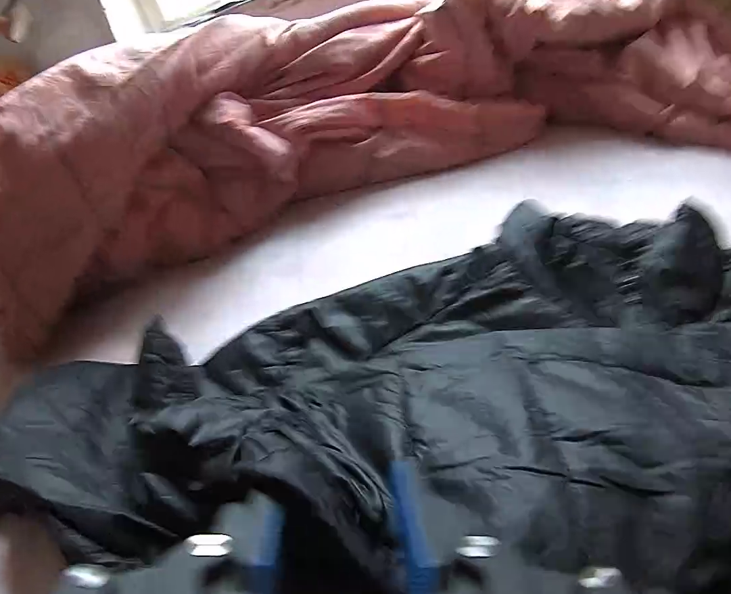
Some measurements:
- the spot at (466,310) depth from viewpoint: 0.219 m
- the spot at (151,116) z distance from camera: 0.340 m
- the spot at (153,128) vs the spot at (179,365) nearer: the spot at (179,365)
- depth reading for the spot at (21,311): 0.317 m
- the spot at (19,323) depth (from camera): 0.322 m
- the spot at (41,166) camera depth: 0.292 m
- 3D distance between the spot at (466,310) and the spot at (41,166): 0.389 m
- est. distance the spot at (19,323) to the spot at (21,311): 0.017 m
